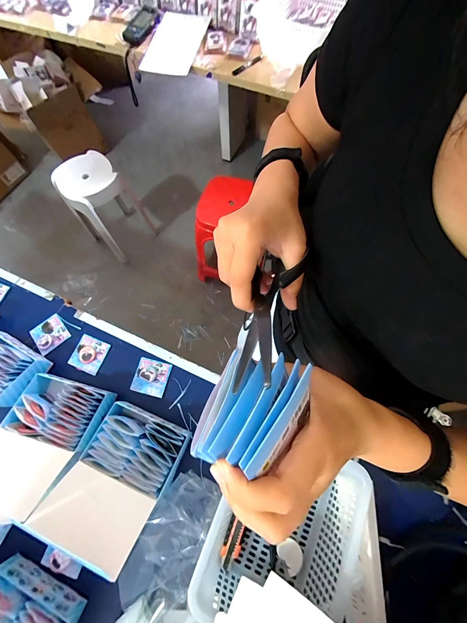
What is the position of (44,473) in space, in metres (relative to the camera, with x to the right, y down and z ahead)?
(-0.293, 0.251, 0.397)

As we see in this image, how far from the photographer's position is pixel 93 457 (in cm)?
42.5

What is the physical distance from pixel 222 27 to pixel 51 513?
1429mm

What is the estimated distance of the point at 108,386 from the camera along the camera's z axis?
20.62 inches

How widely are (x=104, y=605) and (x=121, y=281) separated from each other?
4.105 feet

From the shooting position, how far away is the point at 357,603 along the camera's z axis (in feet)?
1.234

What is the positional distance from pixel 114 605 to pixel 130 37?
1542mm

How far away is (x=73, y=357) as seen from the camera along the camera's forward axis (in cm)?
54.6

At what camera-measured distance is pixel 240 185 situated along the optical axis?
1008 millimetres

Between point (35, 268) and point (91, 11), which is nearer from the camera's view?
point (91, 11)

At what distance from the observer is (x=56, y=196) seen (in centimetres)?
180.7

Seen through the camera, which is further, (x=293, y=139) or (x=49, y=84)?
(x=49, y=84)

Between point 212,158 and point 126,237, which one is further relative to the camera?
point 212,158

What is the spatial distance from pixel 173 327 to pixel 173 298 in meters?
0.163

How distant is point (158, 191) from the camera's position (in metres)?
1.567

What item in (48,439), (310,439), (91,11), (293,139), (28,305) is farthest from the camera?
(91,11)

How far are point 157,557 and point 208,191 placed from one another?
1.060 meters

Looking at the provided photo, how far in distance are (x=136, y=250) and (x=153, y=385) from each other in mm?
1153

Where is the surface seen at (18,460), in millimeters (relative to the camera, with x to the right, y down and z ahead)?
(-342, 236, 408)

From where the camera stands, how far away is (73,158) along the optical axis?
1155 millimetres

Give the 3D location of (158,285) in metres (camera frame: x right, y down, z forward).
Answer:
(-0.407, -0.140, 1.399)

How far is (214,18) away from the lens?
0.910 meters

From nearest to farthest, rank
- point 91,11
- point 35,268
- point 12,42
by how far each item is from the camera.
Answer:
point 91,11 → point 35,268 → point 12,42
